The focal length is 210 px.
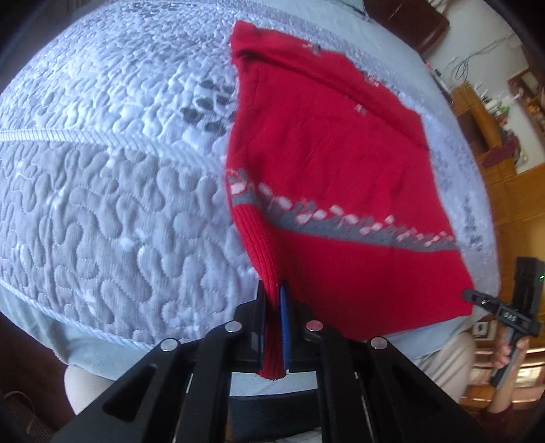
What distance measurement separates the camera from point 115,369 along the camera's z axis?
11.8 centimetres

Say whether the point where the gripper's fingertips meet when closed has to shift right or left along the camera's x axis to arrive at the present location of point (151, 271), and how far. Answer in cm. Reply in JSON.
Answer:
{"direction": "left", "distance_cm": 8.7}

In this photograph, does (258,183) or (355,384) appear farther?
(258,183)

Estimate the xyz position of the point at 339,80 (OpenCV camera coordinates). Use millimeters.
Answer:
(128, -290, 307)

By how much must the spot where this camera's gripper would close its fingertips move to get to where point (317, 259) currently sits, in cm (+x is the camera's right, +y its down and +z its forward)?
(4.0, -1.1, 4.7)

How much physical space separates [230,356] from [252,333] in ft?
0.045

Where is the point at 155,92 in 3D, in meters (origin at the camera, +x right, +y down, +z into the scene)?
(-0.123, -0.147, 0.159)

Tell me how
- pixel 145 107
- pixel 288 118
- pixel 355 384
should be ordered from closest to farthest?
1. pixel 355 384
2. pixel 145 107
3. pixel 288 118

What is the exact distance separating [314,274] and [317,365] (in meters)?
0.111

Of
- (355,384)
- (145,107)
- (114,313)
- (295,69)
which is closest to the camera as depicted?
(355,384)

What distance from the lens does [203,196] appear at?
0.157m

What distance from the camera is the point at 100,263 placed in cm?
11.6

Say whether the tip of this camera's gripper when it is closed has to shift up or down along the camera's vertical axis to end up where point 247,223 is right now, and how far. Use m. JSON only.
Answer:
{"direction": "up", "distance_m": 0.041}

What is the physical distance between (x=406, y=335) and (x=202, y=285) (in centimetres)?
25.9

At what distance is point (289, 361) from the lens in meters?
0.063

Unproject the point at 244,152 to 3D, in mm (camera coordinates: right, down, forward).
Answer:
(-24, -71, 175)

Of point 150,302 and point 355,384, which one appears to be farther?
point 150,302

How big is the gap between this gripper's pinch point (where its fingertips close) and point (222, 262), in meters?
0.044

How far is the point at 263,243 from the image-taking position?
0.473ft

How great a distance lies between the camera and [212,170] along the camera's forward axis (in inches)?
6.52

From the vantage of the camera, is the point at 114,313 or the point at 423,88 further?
the point at 423,88

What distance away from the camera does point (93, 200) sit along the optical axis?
118 millimetres

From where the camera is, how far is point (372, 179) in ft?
0.765

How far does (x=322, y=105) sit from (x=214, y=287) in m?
0.269

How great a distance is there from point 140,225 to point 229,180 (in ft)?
0.259

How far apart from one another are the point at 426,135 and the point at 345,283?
0.535 metres

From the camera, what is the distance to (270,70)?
23.7cm
